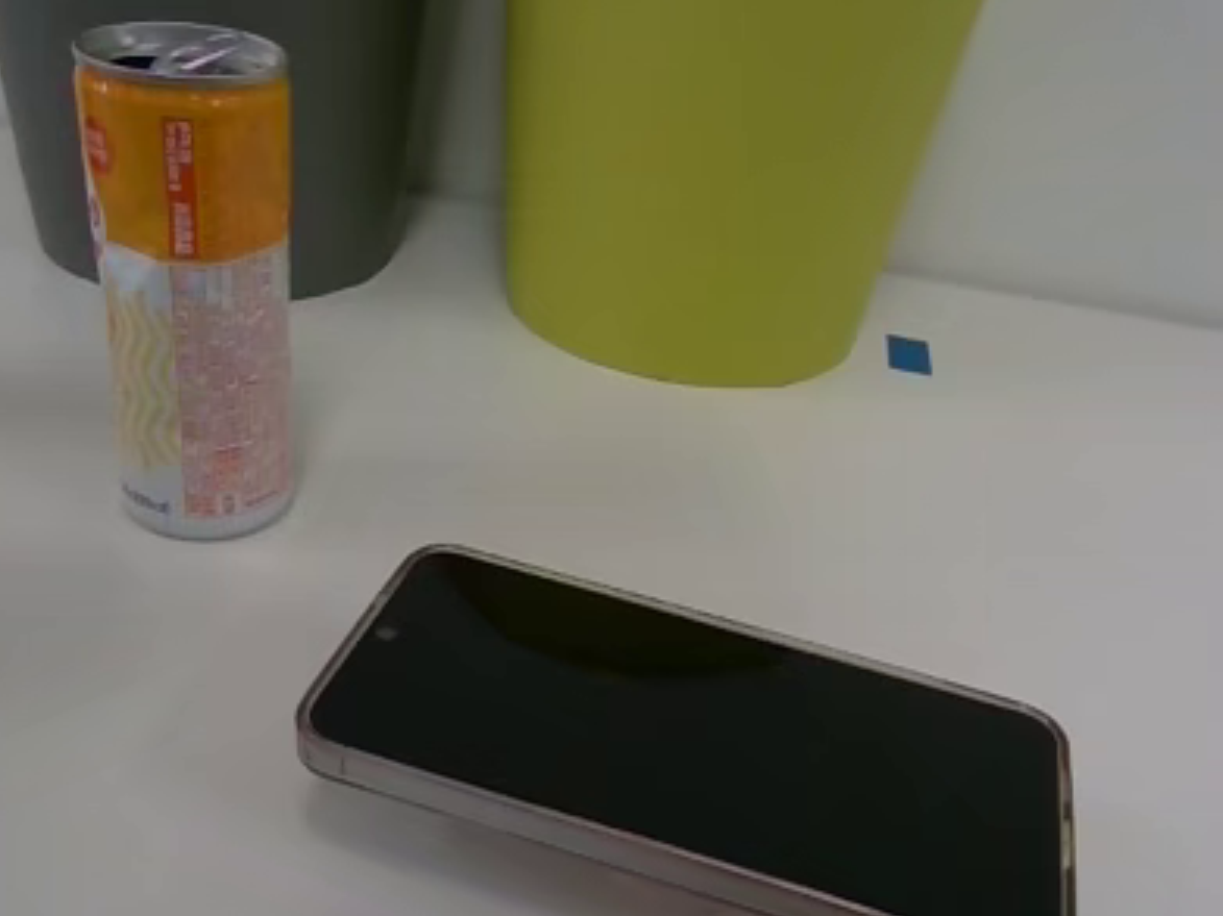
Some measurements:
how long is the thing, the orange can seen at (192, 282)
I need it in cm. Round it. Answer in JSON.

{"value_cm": 14}

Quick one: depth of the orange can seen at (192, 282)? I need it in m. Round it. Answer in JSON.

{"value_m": 0.32}

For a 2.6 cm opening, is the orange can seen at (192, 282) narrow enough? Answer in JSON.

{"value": false}

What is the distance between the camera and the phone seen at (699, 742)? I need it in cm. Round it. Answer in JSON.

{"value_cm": 27}

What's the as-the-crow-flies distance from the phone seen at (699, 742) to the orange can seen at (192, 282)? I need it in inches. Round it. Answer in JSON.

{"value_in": 7}

